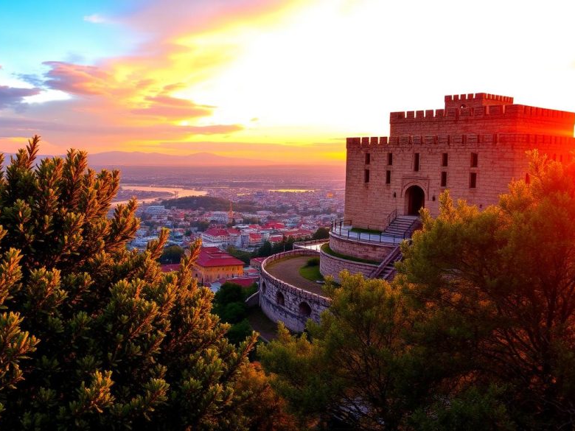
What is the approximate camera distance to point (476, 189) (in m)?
26.4

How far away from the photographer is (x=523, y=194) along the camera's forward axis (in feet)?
33.1

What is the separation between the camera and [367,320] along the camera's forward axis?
11614 mm

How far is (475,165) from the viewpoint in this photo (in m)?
26.5

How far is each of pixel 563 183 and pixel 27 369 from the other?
9931 millimetres

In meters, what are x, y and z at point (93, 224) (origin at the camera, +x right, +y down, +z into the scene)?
(-3.86, 0.18, 9.43)

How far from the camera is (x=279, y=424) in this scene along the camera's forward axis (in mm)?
12608

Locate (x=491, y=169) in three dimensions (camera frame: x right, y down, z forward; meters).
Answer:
(10.56, -2.37, 25.80)

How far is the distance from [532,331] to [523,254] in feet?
5.52

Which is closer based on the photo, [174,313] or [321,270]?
[174,313]

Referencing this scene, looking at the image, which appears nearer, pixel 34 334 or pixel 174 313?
pixel 34 334

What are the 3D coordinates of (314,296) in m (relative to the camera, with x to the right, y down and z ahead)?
(1.38, 4.20, 25.19)

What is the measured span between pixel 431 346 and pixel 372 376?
2020 millimetres

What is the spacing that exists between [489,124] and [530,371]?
2068 cm

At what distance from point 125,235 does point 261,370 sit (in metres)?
7.00

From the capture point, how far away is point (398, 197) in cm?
2973

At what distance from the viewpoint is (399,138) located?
96.2ft

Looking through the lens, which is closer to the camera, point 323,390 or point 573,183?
point 573,183

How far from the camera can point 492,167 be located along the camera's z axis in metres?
25.8

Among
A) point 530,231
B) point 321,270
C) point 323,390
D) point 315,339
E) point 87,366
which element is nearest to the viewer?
point 87,366

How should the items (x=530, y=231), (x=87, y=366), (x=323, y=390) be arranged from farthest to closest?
(x=323, y=390) > (x=530, y=231) > (x=87, y=366)

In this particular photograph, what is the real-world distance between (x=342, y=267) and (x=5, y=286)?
2162 cm

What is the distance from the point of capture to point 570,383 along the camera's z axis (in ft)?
27.2
